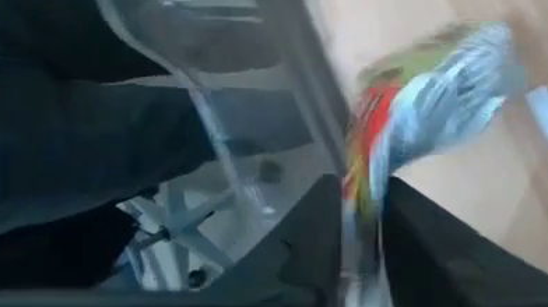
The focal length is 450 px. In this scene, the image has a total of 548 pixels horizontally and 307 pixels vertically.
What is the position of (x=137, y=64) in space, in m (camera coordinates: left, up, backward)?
(0.204, 0.135, -0.700)

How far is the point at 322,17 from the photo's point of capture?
226 millimetres

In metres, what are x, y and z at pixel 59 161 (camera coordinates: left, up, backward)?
(0.232, -0.007, -0.524)

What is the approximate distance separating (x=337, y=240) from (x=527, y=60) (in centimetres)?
14.1

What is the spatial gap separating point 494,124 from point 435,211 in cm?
12.4

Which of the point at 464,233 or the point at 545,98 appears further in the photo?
the point at 545,98

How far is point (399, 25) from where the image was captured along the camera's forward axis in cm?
19.9

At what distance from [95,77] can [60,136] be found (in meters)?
0.150

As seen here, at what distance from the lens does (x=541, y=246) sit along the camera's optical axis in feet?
0.605

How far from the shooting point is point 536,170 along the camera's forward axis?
0.177 meters

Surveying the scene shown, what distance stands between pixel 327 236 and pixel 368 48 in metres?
0.159

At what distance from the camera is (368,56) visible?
0.213 meters

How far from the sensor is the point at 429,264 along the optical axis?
0.072 m

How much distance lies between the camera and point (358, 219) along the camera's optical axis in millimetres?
94

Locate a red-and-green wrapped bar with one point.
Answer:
(435,103)

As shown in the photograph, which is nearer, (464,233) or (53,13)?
(464,233)

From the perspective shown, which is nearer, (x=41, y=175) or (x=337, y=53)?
(x=337, y=53)

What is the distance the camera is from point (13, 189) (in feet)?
1.615
